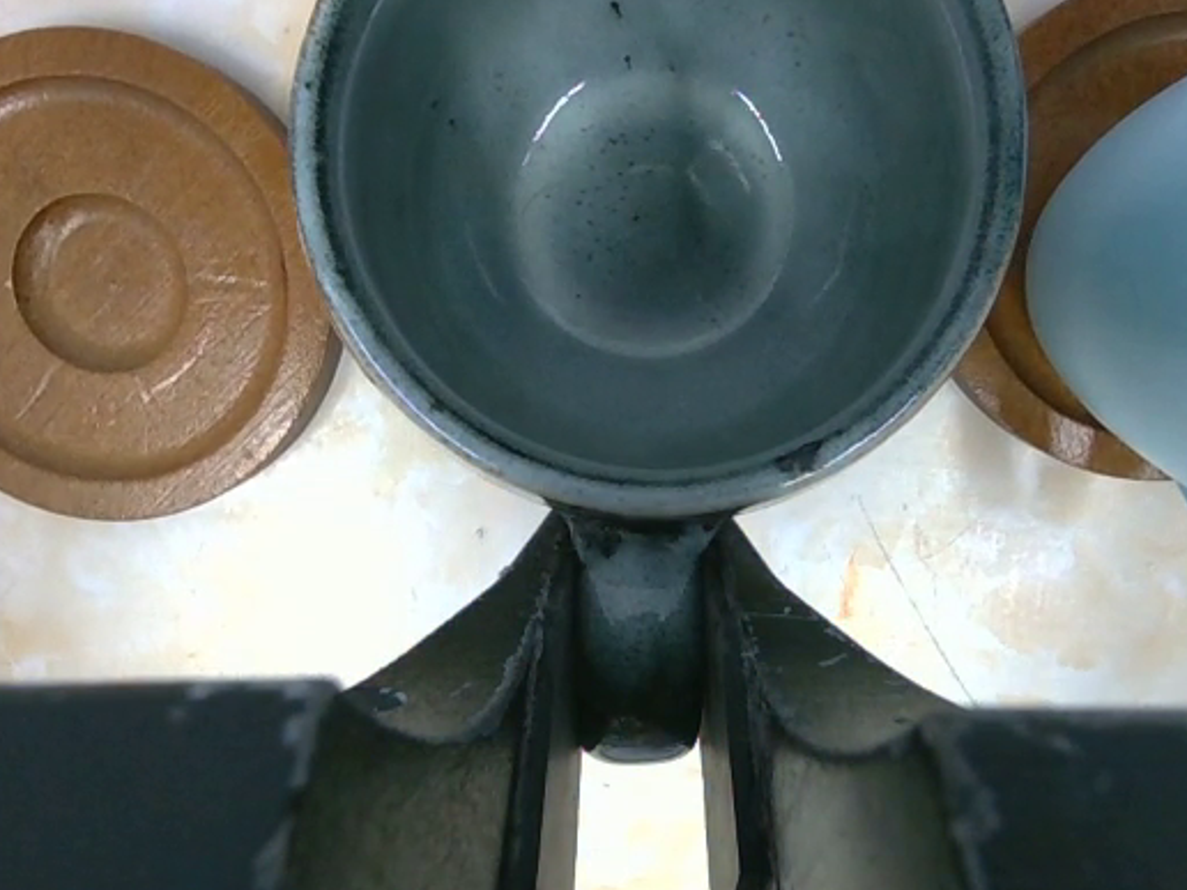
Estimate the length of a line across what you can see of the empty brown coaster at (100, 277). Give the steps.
Real size ~ 10.9 cm
Edges: (115, 31), (115, 518)
Apparent size = 518 - 31 = 487 px
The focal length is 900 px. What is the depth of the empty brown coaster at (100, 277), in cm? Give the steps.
Depth = focal length * real size / apparent size = 900 * 10.9 / 487 = 20.1 cm
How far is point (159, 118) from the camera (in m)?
0.193
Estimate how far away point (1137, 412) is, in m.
0.143
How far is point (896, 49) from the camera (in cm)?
10.7
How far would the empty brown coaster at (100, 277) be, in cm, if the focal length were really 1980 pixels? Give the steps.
Depth = focal length * real size / apparent size = 1980 * 10.9 / 487 = 44.3 cm
